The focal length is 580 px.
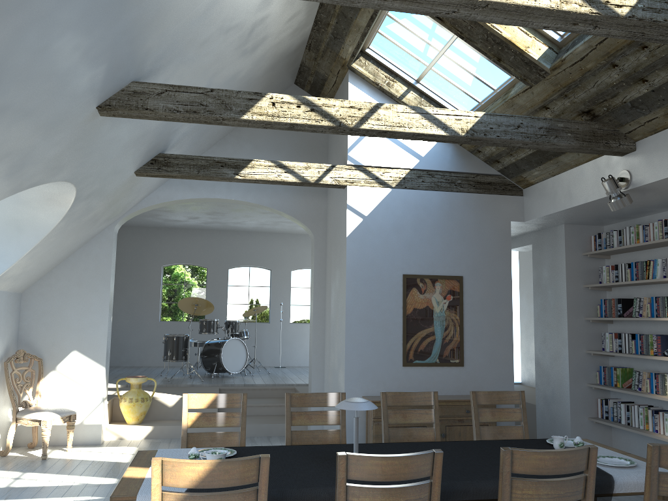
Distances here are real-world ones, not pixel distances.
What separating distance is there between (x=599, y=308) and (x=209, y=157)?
492cm

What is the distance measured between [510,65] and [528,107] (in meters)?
0.58

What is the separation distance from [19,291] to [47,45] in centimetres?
457

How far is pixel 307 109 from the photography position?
15.2 feet

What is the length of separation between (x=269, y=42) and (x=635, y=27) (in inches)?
147

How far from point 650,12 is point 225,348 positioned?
8.48 metres

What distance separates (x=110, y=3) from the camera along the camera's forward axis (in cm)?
334

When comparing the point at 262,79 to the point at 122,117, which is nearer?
the point at 122,117

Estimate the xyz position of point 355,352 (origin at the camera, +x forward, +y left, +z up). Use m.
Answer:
(6.47, -0.24, -1.14)

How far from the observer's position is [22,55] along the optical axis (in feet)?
10.4

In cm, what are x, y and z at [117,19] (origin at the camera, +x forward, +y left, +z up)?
(353, 132, 141)

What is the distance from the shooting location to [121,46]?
383 centimetres

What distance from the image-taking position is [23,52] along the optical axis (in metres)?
3.14

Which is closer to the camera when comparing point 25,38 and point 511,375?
point 25,38

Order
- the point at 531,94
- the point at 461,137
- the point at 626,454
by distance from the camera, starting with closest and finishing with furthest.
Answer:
the point at 626,454, the point at 461,137, the point at 531,94

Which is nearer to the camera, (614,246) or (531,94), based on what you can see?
(531,94)

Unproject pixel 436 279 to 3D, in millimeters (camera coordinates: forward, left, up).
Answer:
(6742, -1190, -338)

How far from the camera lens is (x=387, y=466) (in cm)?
242

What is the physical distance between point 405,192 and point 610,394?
3500 millimetres

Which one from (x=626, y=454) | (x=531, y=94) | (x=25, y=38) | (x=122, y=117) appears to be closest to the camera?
(x=25, y=38)

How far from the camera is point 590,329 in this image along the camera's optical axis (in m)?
7.06

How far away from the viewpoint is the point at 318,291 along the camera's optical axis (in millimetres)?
7751

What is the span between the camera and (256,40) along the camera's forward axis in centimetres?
554
